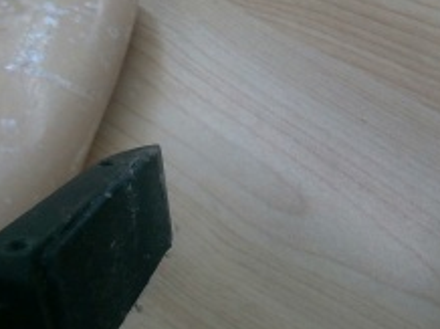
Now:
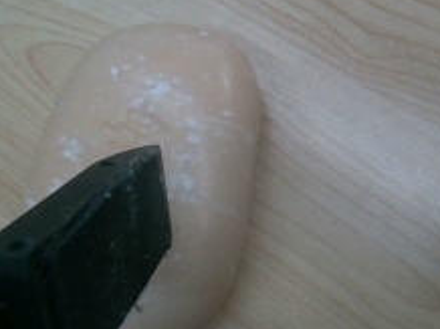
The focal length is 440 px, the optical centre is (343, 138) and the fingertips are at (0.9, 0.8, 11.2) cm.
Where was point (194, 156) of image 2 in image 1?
[47, 36]
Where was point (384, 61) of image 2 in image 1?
out of view
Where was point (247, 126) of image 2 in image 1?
[111, 21]
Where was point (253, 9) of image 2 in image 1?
out of view
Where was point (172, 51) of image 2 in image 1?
out of view
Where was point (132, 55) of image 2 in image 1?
out of view
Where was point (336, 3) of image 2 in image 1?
out of view
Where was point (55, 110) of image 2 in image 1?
out of view
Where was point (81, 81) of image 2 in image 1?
out of view
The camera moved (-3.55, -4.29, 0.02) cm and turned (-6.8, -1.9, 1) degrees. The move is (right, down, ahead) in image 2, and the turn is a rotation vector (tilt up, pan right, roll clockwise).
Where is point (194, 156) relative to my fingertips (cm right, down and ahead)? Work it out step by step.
In image 1: (47, 36)
Lens distortion: small
Corrected for the turn = (47, 36) rotated by (6.8, 1.9, -1) degrees = (56, -13)
Shift in y = -13 - 156 = -169 px
Pixels from centre = -13 - 138 = -151 px
Depth = (focal length * move down - pixels from centre * move ahead) / shift = (440 * (-4.29) - (-151) * 0.02) / (-169) = (-1887.6 - (-3.02)) / (-169) = -1884.58 / (-169) = 11.2 cm
Right of the camera = (x - centre x) * depth / focal length = (194 - 343) * 11.2 / 440 = -3.8 cm
Down from the camera = (y - centre y) * depth / focal length = (156 - 138) * 11.2 / 440 = 0.5 cm
Offset = (right, down, depth) - fingertips = (-3.8, 0.5, 11.2) - (0.9, 0.8, 11.2) = (-4.7, -0.3, 0.0) cm
If I closed now, would that point be between the fingertips? maybe
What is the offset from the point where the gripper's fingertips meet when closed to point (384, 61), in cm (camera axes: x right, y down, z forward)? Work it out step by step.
In image 1: out of view, so can't triangulate
Estimated depth ~ 14.8 cm
Right of the camera = (x - centre x) * depth / focal length = (384 - 343) * 14.8 / 440 = 1.4 cm
Down from the camera = (y - centre y) * depth / focal length = (61 - 138) * 14.8 / 440 = -2.6 cm
Offset = (right, down, depth) - fingertips = (1.4, -2.6, 14.8) - (0.9, 0.8, 11.2) = (0.5, -3.4, 3.6) cm
If I closed now, would that point be between the fingertips? no
